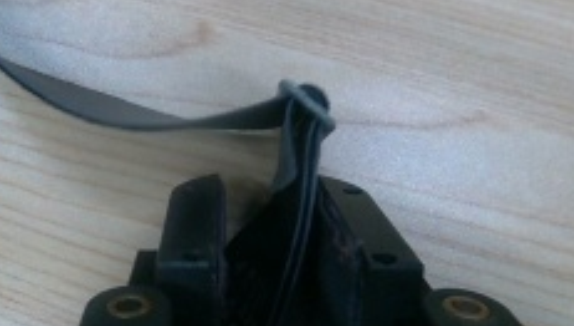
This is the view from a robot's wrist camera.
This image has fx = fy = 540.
How far away from the viewer does the surface at column 423, row 220 sit? A rough figure will do. Tell me briefly.
0.12 metres or so.
How far away from the viewer does the surface at column 264, row 304 sit? A rough figure will do. Tell me briefly.
0.09 metres or so.
How far away from the viewer does the surface at column 172, row 95 sit? A rough figure will do. Tell me briefly.
0.12 metres or so.
How far away from the viewer does the surface at column 498, row 230 sit? A rough figure will do. Tell me briefly.
0.12 metres or so.
How far away from the viewer does the surface at column 455, row 270 sit? A rough figure will do. Tell me briefly.
0.12 metres or so.
